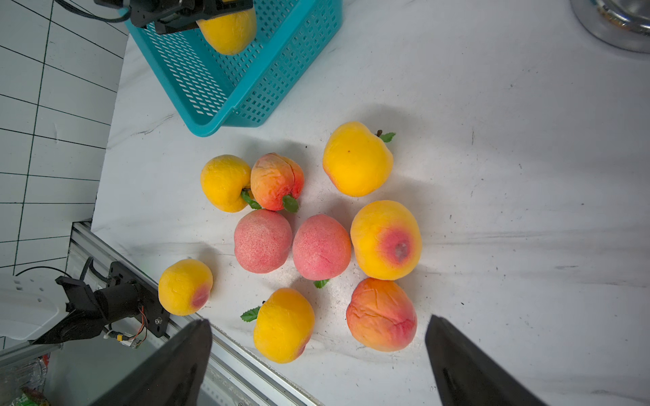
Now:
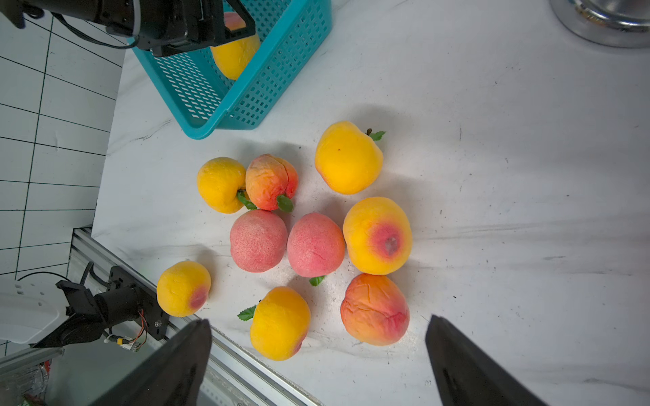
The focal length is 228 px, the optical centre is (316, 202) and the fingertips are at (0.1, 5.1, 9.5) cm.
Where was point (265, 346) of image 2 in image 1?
[269, 348]
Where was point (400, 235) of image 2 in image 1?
[410, 241]
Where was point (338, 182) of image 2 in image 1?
[347, 184]
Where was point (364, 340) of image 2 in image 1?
[370, 345]
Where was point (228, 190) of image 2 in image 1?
[232, 189]
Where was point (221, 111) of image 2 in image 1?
[228, 108]
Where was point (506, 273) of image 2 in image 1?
[516, 281]
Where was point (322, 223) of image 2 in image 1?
[330, 226]
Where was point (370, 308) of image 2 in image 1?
[377, 314]
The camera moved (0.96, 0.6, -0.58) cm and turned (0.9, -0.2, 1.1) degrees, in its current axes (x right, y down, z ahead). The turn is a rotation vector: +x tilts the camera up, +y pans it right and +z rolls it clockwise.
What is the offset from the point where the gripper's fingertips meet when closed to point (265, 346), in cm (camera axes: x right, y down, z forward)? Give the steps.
Match in image 1: (269, 348)
Lens distortion: small
Corrected for the turn = (269, 348) rotated by (-0.9, 0.2, -1.1) degrees = (272, 354)
Disparity in y = 354 − 346 = 8 px, too small to triangulate
Depth ≈ 27.0 cm
Right of the camera ≈ -6.0 cm
Down from the camera ≈ 15.9 cm
Offset = (right, down, depth) − fingertips = (-6.0, 15.9, 27.0) − (0.1, 5.1, 9.5) = (-6.1, 10.8, 17.5) cm
Would closing now pinch that exact spot? no
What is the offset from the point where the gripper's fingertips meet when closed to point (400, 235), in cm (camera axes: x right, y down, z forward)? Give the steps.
Match in image 1: (410, 241)
Lens distortion: small
Corrected for the turn = (410, 241) rotated by (-0.9, 0.2, -1.1) degrees = (412, 243)
Disparity in x = 412 − 400 = 12 px
Pixels from centre = 412 − 316 = 96 px
Depth = (focal length × move right − pixels from centre × move ahead) / disparity = (228 × 0.96 − 96 × (-0.58)) / 12 = (218.88 − (-55.68)) / 12 = 274.56 / 12 = 22.9 cm
Right of the camera ≈ 8.5 cm
Down from the camera ≈ 3.1 cm
Offset = (right, down, depth) − fingertips = (8.5, 3.1, 22.9) − (0.1, 5.1, 9.5) = (8.4, -2.0, 13.4) cm
Would closing now pinch that exact spot? no
